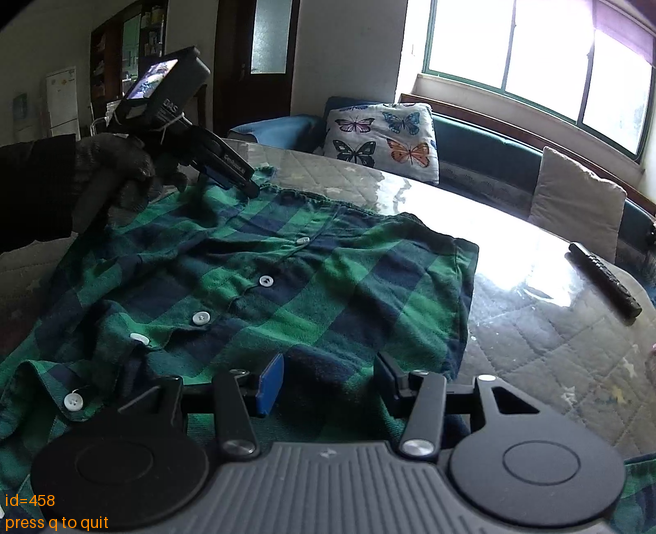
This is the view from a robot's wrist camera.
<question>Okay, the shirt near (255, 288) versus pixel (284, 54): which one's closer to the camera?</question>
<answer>the shirt near (255, 288)</answer>
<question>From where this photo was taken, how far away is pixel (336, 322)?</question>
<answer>8.7 inches</answer>
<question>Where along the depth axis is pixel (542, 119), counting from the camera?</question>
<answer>65.7 inches</answer>
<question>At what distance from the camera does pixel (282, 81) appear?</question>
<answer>82.2 inches</answer>
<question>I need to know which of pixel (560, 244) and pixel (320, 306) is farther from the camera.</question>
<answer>pixel (560, 244)</answer>
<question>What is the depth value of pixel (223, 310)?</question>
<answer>8.6 inches</answer>
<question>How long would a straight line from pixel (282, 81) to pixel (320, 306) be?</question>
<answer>99.6 inches</answer>
